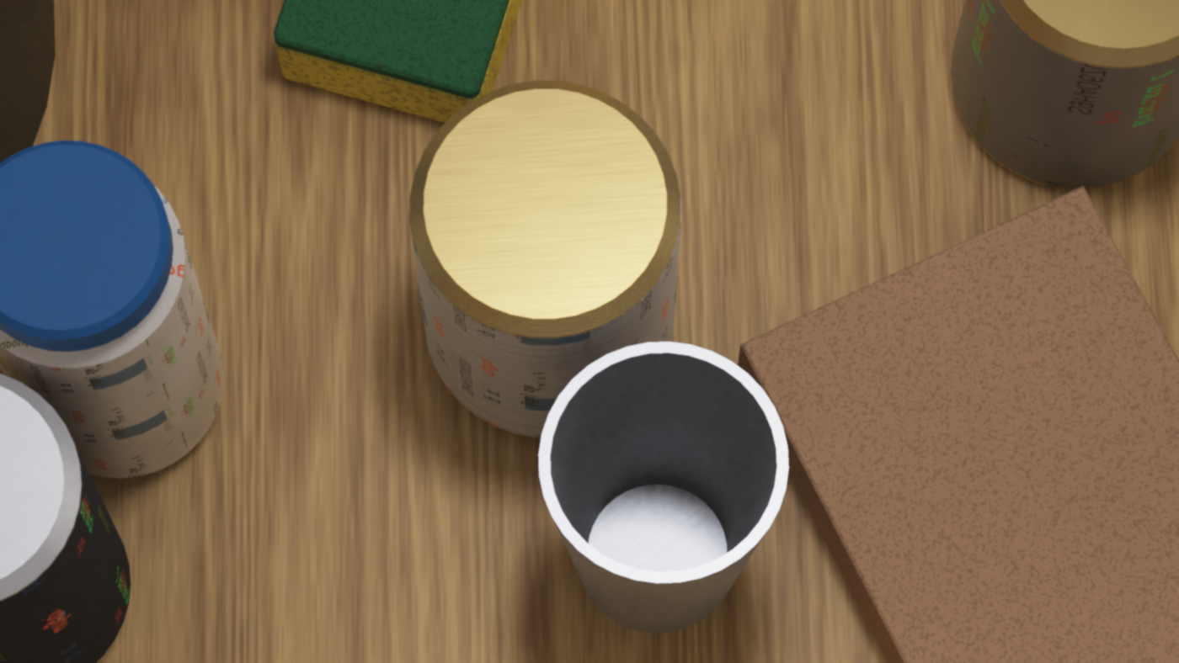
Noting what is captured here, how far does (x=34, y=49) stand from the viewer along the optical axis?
1131 millimetres

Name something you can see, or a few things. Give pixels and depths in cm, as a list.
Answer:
- cup (662, 480): 112.5 cm
- can (541, 244): 103.9 cm

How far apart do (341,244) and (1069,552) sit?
0.776 feet

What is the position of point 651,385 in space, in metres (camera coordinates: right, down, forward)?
(0.017, 0.015, 1.056)

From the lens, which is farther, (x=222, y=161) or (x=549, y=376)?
(x=222, y=161)

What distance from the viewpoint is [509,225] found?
3.413ft

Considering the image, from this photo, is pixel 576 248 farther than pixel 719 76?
No

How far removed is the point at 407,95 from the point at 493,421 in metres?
0.103

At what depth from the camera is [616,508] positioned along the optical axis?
1.126 metres

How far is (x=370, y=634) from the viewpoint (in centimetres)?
111.9

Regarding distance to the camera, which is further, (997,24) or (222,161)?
(222,161)

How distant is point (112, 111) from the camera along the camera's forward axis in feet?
3.829

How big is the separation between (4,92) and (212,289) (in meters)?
0.090

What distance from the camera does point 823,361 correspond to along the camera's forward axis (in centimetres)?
111.4

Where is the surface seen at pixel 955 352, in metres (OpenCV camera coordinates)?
(0.106, 0.006, 1.115)

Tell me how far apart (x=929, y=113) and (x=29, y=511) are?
0.318 meters

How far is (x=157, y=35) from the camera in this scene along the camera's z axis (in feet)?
3.853

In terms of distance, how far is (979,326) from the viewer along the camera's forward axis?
111.7 centimetres
